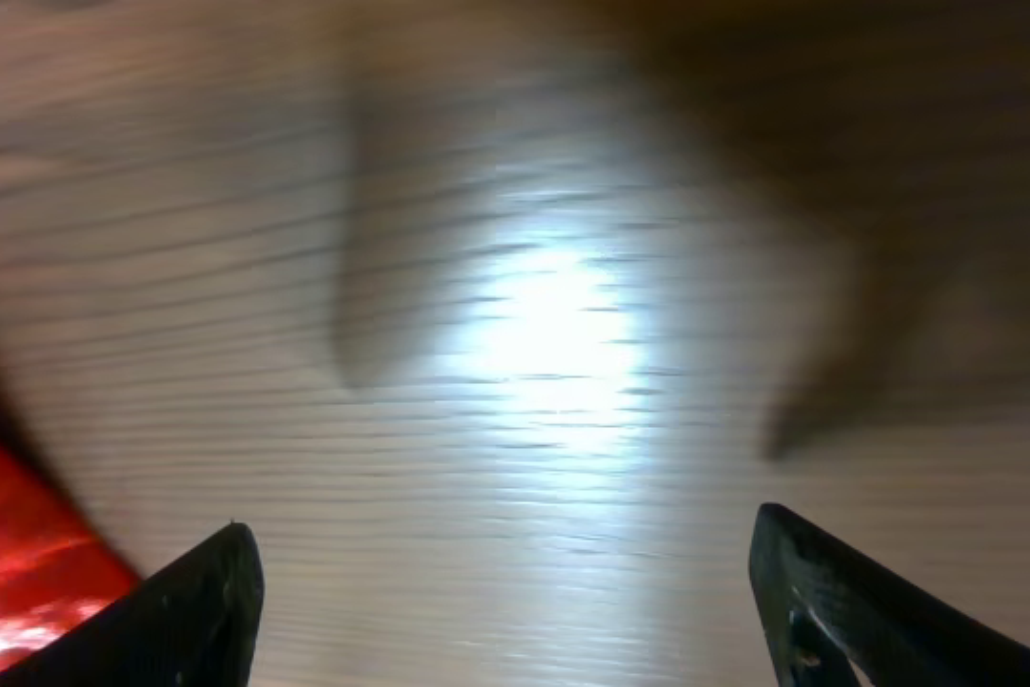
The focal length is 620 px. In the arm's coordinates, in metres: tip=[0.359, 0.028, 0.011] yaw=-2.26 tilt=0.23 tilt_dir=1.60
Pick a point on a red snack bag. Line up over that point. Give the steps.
Red snack bag: at (2, 569)
Where the gripper would land: (513, 458)
Error right in the picture ≈ -0.114 m
Error up in the picture ≈ -0.039 m
Picture right, in the arm's axes = (cos(yaw), sin(yaw)) = (cos(-2.26), sin(-2.26)) = (-0.636, -0.772)
Picture up, in the arm's axes = (-sin(yaw), cos(yaw)) = (0.772, -0.636)
Move = error right × picture right + error up × picture up = -0.114 × (-0.636, -0.772) + (-0.039) × (0.772, -0.636) = (0.042, 0.113) m
New position = tip + move = (0.359, 0.028) + (0.042, 0.113) = (0.401, 0.141) m
Length of the move = √(0.042² + 0.113²) = 0.121 m
Already lined up (within 0.02 m)? 0.121 ≥ 0.02, so no
